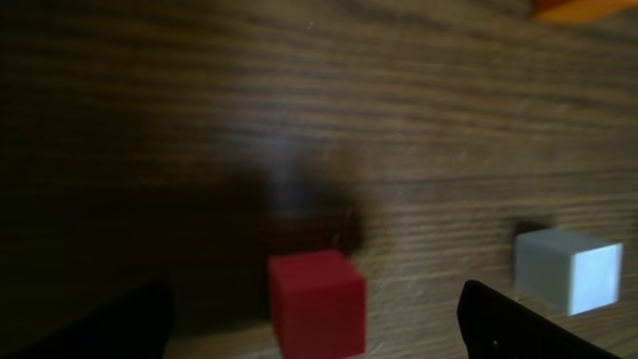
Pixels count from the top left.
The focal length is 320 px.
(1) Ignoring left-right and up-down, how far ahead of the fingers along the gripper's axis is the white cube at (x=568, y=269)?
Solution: 3.2 centimeters
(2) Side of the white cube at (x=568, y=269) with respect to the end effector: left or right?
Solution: Right
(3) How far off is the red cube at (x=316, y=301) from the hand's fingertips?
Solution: 0.4 centimeters
